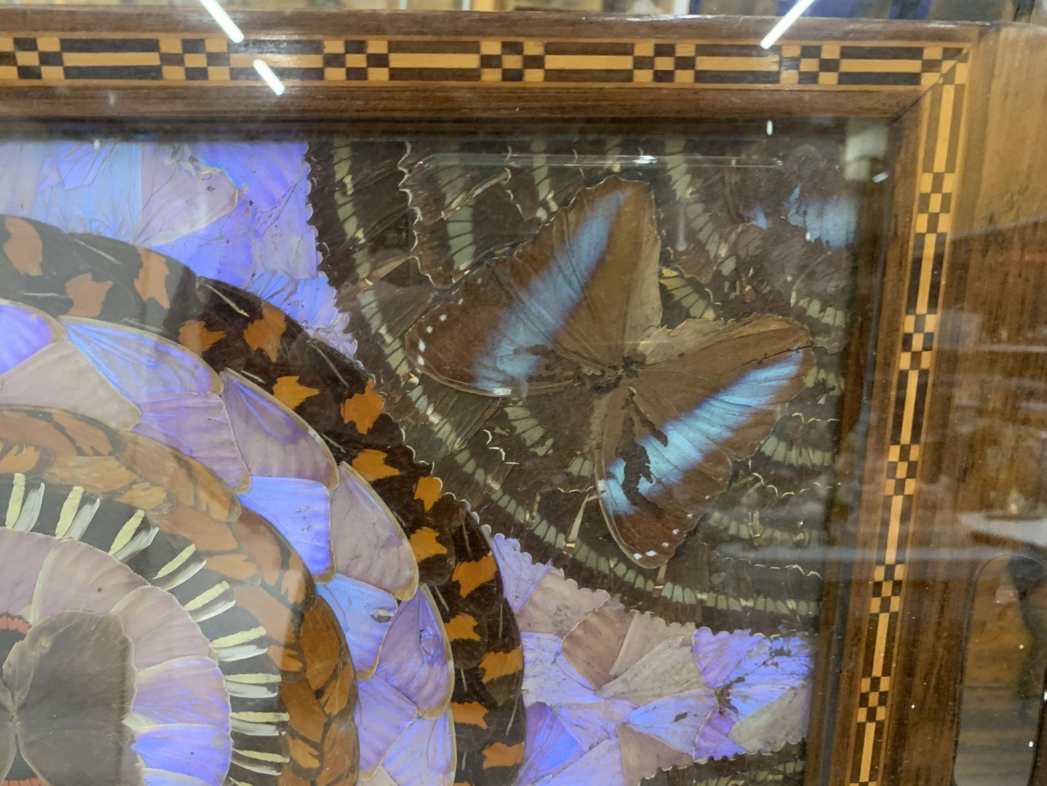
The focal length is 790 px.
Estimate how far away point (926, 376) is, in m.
0.24
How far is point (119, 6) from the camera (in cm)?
21.0
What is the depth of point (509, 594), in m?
0.25
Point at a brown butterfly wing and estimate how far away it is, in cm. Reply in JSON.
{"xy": [691, 424], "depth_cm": 24.6}
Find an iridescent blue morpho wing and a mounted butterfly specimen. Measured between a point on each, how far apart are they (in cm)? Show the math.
Iridescent blue morpho wing: at (551, 301), depth: about 23.8 cm
Mounted butterfly specimen: at (617, 366), depth: about 24.2 cm
Difference in the image plane: about 2.8 cm
Depth difference = 24.2 - 23.8 = 0.4 cm
Distance = sqrt(difference in the image plane^2 + depth difference^2) = sqrt(2.8^2 + 0.4^2) = 2.8 cm
